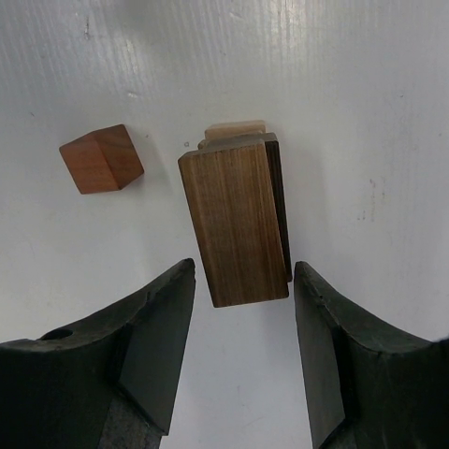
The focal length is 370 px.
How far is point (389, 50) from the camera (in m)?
0.191
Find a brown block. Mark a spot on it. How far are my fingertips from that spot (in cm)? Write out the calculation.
Where the fingertips would meet: pixel (243, 268), depth ≈ 14.9 cm
Brown block: pixel (102, 161), depth ≈ 17.3 cm
Ahead = object depth − fingertip depth = 17.3 − 14.9 = 2.4 cm
Right of the fingertips ≈ -6.8 cm
Down from the fingertips ≈ -4.7 cm
Distance = √(ahead² + right² + down²) = √(2.4² + (-6.8)² + (-4.7)²) = 8.6 cm
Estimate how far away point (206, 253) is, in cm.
13.5
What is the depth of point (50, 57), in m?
0.193
